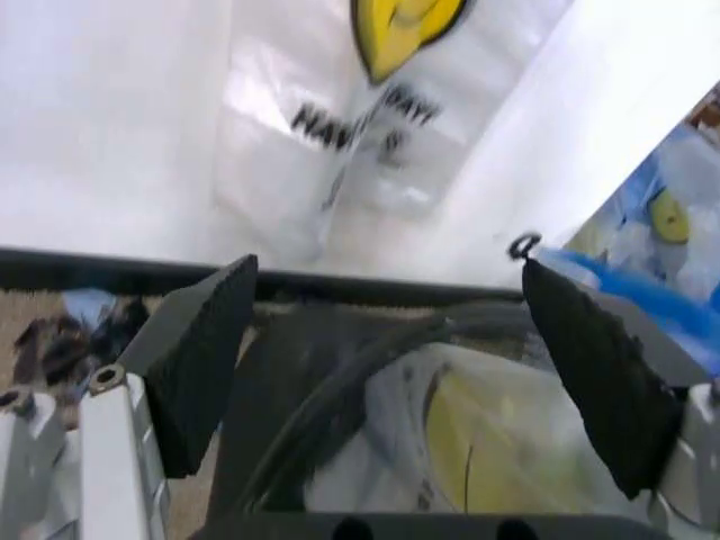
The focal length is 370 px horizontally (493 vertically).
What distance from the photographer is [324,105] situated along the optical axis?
0.877 feet

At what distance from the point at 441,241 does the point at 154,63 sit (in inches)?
16.58

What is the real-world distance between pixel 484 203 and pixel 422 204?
0.136 m

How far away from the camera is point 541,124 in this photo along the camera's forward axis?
47.3cm

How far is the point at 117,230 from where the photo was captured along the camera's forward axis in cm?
40.4

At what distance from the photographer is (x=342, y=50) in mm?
251

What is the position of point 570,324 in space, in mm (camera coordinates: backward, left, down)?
(-103, -60, 11)

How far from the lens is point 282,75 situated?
0.885 ft

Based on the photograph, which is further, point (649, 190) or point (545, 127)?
point (649, 190)

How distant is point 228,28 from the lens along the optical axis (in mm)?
302

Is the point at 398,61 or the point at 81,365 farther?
the point at 81,365

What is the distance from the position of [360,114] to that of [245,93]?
96 mm

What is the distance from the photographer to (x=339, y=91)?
0.262m

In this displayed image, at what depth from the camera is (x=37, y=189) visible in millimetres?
349

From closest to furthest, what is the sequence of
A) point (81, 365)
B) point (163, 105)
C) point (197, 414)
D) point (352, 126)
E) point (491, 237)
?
point (197, 414) → point (352, 126) → point (163, 105) → point (81, 365) → point (491, 237)

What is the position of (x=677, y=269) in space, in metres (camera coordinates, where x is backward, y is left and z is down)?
(-0.634, -0.556, -0.007)

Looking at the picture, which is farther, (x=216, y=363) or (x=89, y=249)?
(x=89, y=249)

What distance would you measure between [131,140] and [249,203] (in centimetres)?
13.3

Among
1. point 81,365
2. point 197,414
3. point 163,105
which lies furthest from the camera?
point 81,365

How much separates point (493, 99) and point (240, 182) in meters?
0.269

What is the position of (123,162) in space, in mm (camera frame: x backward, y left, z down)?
(-355, 232, -83)

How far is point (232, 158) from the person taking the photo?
0.309 metres

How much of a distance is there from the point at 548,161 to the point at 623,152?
0.466ft
